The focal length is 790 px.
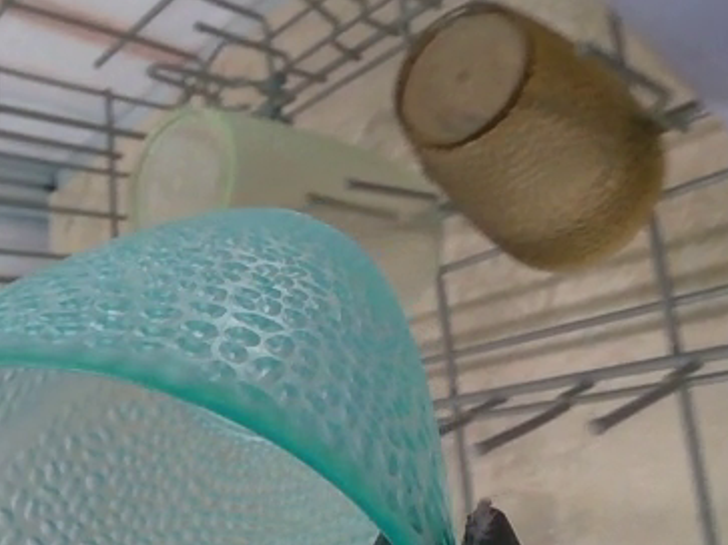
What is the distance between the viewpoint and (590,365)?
33.6 centimetres

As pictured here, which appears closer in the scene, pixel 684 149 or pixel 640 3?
pixel 640 3

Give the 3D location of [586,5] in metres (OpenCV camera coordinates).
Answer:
(0.102, -0.122, 0.353)

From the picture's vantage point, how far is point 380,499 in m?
0.076

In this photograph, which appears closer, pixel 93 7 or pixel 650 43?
pixel 650 43

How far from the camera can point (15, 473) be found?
5.09 inches

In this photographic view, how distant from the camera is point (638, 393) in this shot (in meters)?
0.317

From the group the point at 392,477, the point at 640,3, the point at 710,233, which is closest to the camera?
the point at 392,477

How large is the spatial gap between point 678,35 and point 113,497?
0.143 m

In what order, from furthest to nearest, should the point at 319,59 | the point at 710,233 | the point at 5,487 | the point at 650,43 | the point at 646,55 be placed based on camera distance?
the point at 319,59
the point at 646,55
the point at 710,233
the point at 650,43
the point at 5,487

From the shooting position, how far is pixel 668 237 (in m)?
0.314

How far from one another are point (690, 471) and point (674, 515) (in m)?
0.019

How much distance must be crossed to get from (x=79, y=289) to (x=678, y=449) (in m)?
0.269

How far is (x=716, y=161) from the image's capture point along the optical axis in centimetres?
29.9

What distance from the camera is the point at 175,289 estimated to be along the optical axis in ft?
0.310

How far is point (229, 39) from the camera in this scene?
1.840ft

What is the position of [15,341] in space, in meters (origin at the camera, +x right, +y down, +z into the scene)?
(-0.035, 0.007, 0.082)

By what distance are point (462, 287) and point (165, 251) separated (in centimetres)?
29.9

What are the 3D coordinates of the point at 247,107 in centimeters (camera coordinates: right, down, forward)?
(-8.0, -11.5, 56.1)

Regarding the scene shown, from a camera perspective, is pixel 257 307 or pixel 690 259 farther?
pixel 690 259

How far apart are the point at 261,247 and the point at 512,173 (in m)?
0.133

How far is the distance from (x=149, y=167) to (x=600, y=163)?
0.552 feet

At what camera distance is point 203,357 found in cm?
8.1
